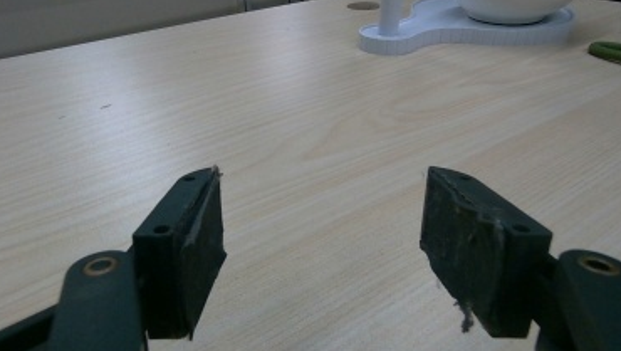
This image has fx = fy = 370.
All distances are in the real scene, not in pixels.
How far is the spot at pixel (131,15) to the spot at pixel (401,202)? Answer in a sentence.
A string stretched from the spot at pixel (131,15) to the spot at pixel (401,202) would measure 1.458 meters.
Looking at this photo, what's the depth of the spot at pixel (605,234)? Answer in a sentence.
The spot at pixel (605,234) is at a depth of 0.169 meters.
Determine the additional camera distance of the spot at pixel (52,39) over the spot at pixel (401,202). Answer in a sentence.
Subtracting the depth of the spot at pixel (401,202) from that of the spot at pixel (52,39) gives 1.032 meters.
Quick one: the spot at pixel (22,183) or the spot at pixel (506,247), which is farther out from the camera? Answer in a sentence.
Seen from the camera, of the spot at pixel (506,247) and the spot at pixel (22,183) the further one is the spot at pixel (22,183).
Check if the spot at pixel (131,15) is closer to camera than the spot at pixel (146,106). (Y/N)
N
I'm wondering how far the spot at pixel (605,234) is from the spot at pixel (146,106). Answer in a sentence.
Going straight from the spot at pixel (146,106) to the spot at pixel (605,234) covers 0.291 meters.
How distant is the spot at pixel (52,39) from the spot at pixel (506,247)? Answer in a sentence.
distance from the spot at pixel (506,247) to the spot at pixel (52,39) is roughly 1.563 meters
